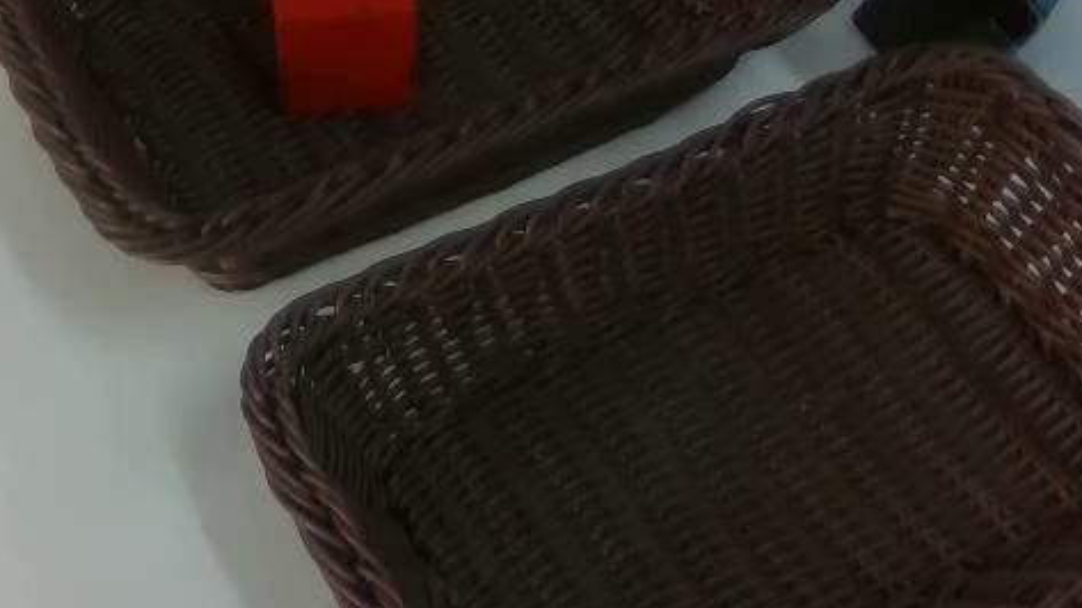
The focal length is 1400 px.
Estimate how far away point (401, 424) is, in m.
0.460
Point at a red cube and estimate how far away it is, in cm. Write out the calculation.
Location: (346, 17)
Edge pixels: (276, 18), (414, 4)
Apparent span = √((414 − 276)² + (18 − 4)²) = 139 px
Real span ≈ 4.8 cm
Depth = focal length × real span ÷ apparent span = 1400 × 4.8 ÷ 139 = 48.3 cm
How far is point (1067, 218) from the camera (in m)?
0.470
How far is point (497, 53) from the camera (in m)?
0.543
